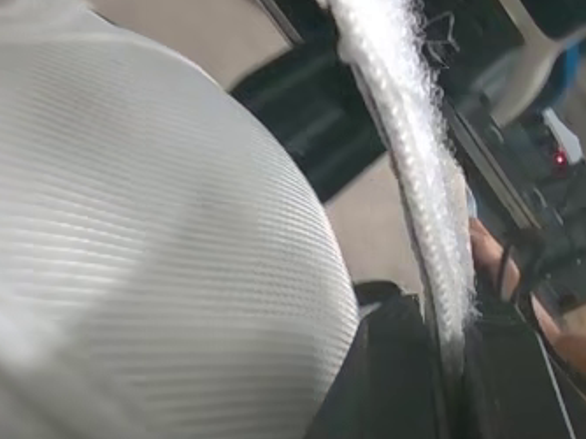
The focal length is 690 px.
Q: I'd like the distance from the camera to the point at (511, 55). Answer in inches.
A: 6.1 inches
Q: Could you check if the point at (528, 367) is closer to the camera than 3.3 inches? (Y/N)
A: Y
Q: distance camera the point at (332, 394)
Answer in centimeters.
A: 6.8 centimeters
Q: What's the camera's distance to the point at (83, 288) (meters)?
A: 0.076 meters
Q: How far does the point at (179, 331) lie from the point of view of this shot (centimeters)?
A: 8.0 centimeters
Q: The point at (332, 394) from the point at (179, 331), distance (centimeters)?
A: 2.1 centimeters
